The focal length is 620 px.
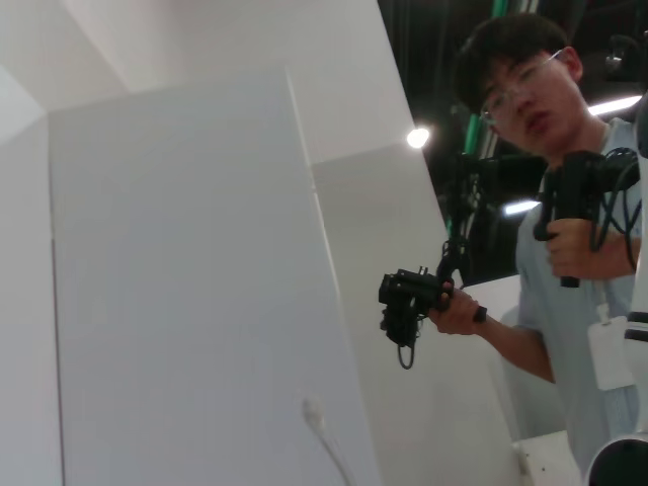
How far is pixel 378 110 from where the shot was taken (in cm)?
216.8

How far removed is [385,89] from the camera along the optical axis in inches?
86.57

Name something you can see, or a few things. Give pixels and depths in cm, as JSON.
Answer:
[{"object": "person", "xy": [573, 248], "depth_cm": 83.4}]

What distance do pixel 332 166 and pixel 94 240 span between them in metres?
1.280

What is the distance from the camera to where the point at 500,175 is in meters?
1.347

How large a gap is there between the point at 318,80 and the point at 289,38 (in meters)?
0.217

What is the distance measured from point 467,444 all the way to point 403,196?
79.1 cm

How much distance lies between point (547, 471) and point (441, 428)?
28.6cm

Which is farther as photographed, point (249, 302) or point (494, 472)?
point (494, 472)

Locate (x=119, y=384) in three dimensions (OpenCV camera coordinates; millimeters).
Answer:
(-265, 186, 834)

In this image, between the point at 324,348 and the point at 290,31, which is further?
the point at 290,31

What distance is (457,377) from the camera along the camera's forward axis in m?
1.788

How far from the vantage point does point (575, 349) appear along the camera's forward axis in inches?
41.88

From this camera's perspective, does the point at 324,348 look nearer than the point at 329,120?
Yes

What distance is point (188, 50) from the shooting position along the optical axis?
2.320 m

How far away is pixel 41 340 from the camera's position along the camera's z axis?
824 millimetres

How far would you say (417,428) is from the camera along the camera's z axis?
1.746 metres

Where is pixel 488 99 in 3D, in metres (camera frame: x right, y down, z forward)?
(0.296, -0.253, 1.071)
